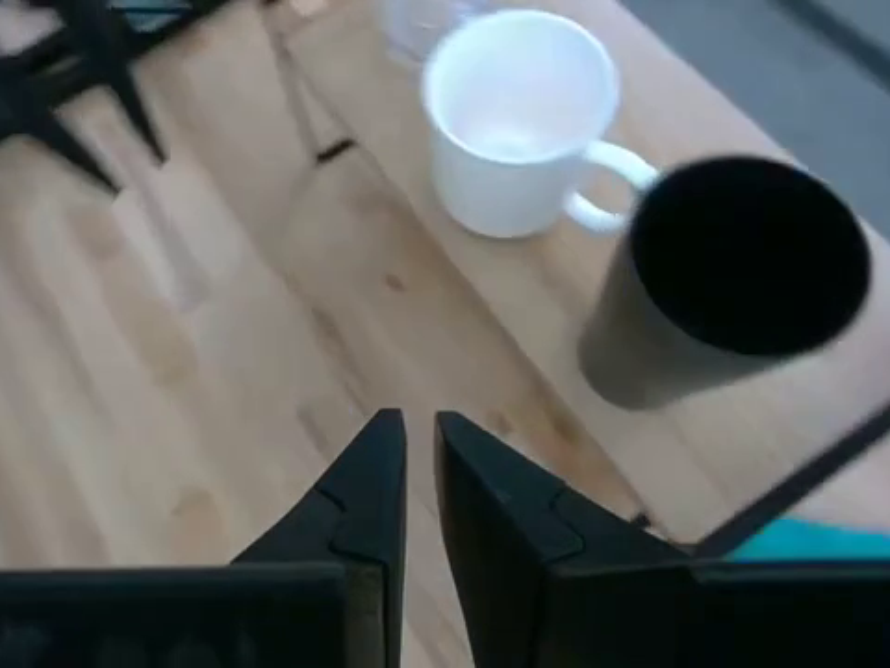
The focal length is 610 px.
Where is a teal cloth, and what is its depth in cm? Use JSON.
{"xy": [792, 539], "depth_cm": 40.8}
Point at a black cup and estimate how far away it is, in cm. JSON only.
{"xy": [738, 279], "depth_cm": 25.1}
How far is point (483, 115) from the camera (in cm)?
33.2
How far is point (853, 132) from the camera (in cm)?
139.9
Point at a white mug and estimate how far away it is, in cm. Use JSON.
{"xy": [520, 91], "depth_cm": 32.1}
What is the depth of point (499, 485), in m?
0.077
